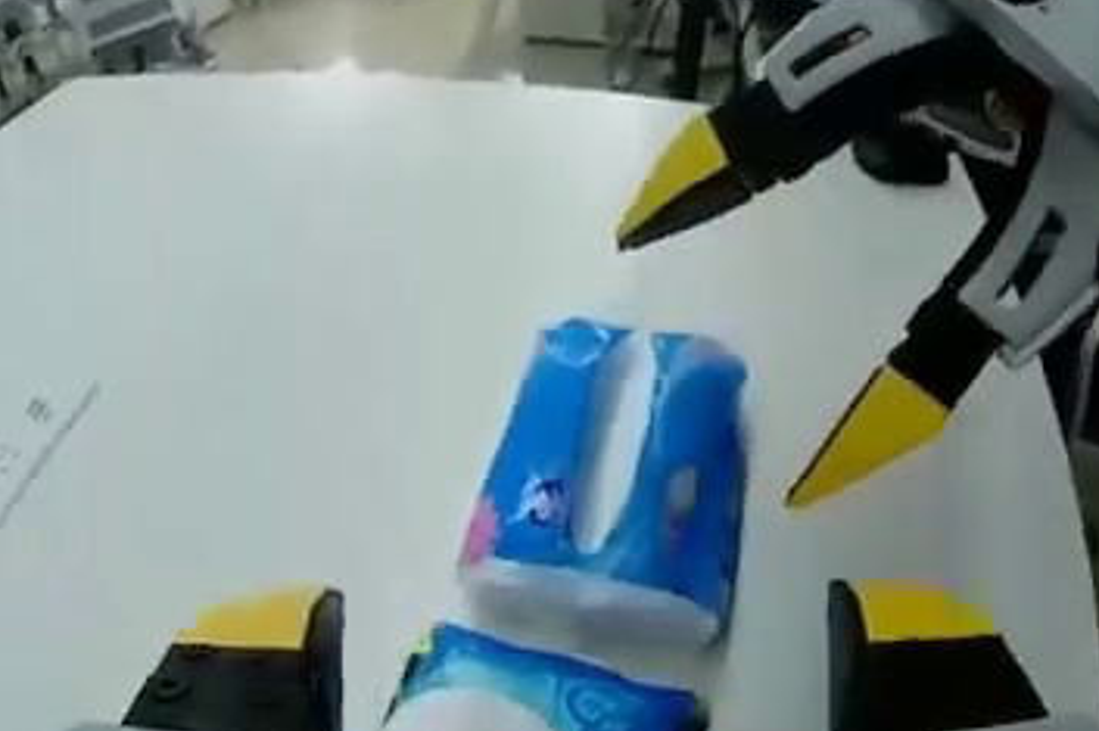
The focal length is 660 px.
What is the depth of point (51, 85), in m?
2.469
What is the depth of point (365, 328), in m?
0.370
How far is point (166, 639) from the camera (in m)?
0.222
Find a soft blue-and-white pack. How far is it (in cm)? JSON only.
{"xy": [652, 570], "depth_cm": 21.0}
